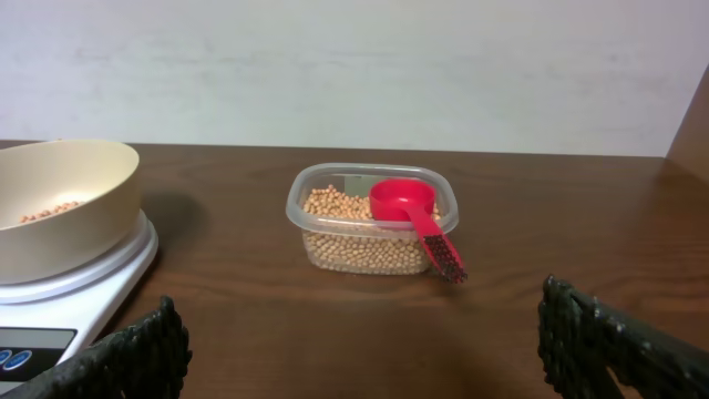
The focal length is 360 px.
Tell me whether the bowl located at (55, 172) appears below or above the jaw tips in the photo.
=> above
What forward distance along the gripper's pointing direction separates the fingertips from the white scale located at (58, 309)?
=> 14.5 centimetres
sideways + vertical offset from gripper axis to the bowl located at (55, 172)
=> left 30.4 centimetres, then down 5.6 centimetres
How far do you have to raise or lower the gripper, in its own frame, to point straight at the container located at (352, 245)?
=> down 10.2 centimetres
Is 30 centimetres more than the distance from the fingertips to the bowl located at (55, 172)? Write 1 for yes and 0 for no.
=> 0
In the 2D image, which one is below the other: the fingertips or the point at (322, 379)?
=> the point at (322, 379)
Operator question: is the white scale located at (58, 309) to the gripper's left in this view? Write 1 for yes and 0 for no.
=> 1
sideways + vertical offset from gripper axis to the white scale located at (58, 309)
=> left 23.2 centimetres, then down 12.6 centimetres
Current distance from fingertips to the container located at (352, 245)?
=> 22.9 centimetres
